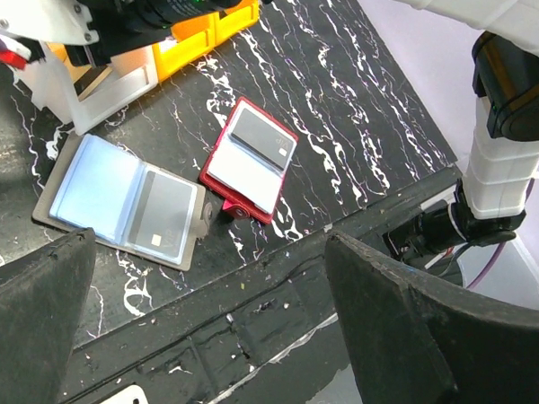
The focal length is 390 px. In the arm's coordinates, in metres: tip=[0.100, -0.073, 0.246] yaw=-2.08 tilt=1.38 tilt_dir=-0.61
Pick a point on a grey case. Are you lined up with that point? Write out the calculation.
Grey case: at (141, 229)
Where the gripper would land if lowered vertically: (83, 322)
Error right in the image ≈ 0.041 m
Error up in the image ≈ 0.091 m
Image right, in the arm's axes = (cos(yaw), sin(yaw)) = (cos(-2.08), sin(-2.08)) = (-0.487, -0.873)
Image up, in the arm's axes = (-sin(yaw), cos(yaw)) = (0.873, -0.487)
Move = error right × image right + error up × image up = 0.041 × (-0.487, -0.873) + 0.091 × (0.873, -0.487) = (0.059, -0.080) m
Target = tip + move = (0.100, -0.073) + (0.059, -0.080) = (0.159, -0.153) m
Distance to move = √(0.059² + (-0.080)²) = 0.099 m
Lined up (within 0.02 m)? 0.099 ≥ 0.02, so no
